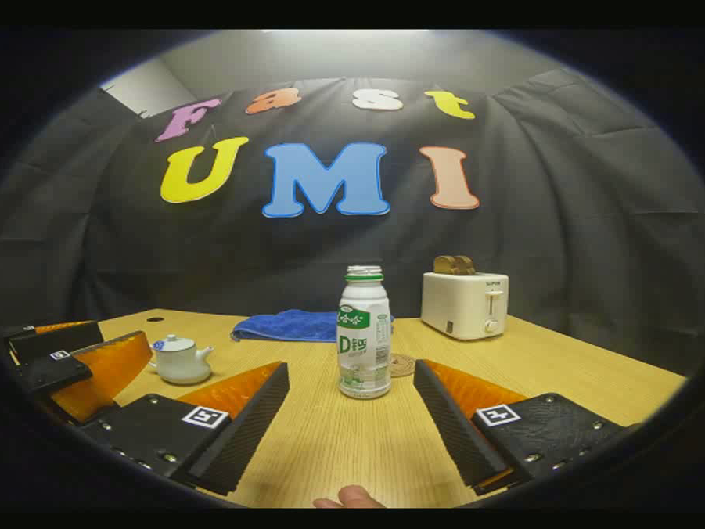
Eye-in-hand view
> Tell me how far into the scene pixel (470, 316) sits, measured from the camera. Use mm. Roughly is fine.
427 millimetres
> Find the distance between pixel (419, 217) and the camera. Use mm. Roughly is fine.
656 millimetres
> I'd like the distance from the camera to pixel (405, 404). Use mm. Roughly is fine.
229 millimetres
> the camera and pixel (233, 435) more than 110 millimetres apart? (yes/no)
no
